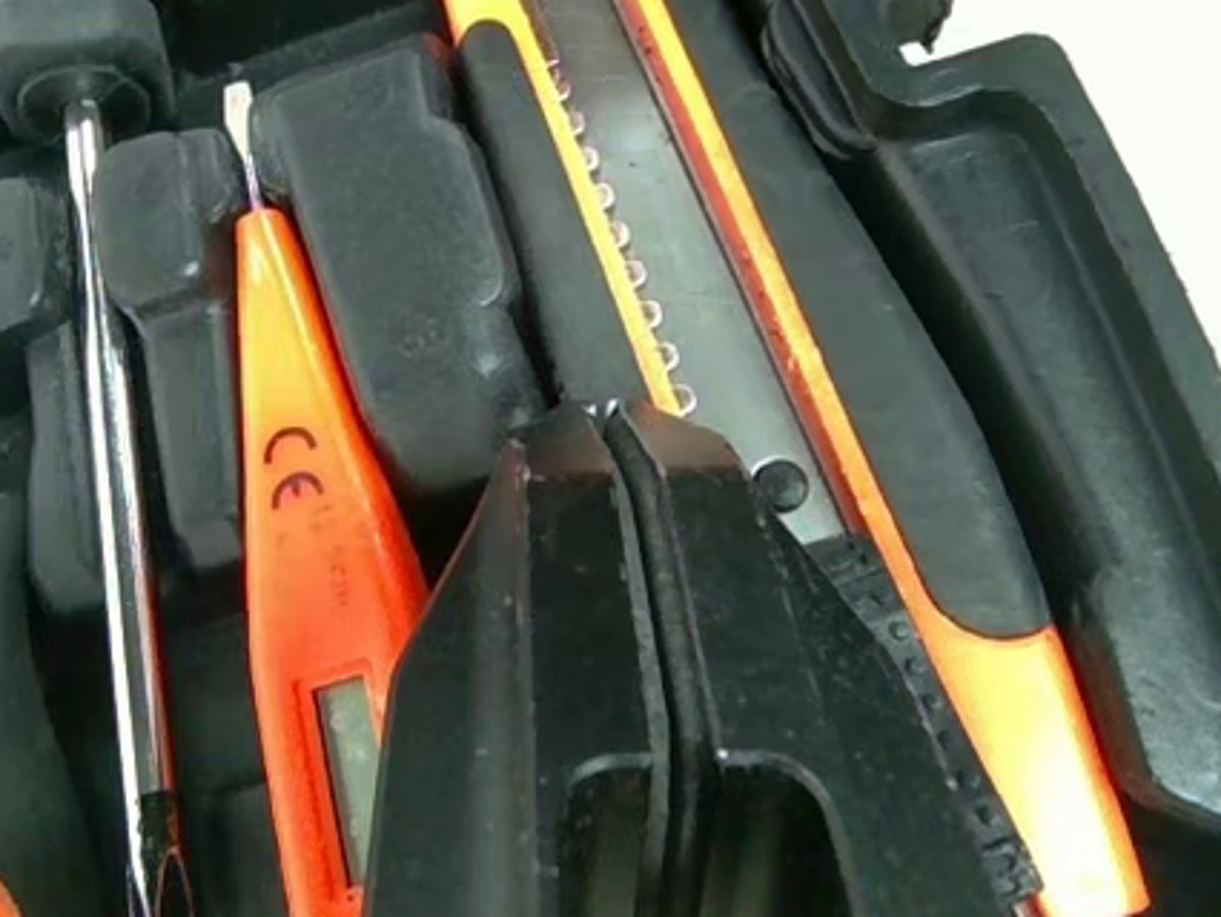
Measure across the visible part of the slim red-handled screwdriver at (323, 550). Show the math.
Physical size ≈ 1.6 cm
Endpoints: (245, 555), (414, 546)
Size in the image = √((414 - 245)² + (555 - 546)²) = 169 px
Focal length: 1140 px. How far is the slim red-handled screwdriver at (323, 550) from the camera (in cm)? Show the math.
Distance from the camera = focal length · physical size / size in the image = 1140 · 1.6 / 169 = 10.8 cm
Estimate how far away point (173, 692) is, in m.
0.114
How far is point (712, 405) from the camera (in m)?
0.110
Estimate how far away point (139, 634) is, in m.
0.111
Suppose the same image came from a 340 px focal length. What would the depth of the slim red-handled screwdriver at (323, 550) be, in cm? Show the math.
Distance from the camera = focal length · physical size / size in the image = 340 · 1.6 / 169 = 3.2 cm
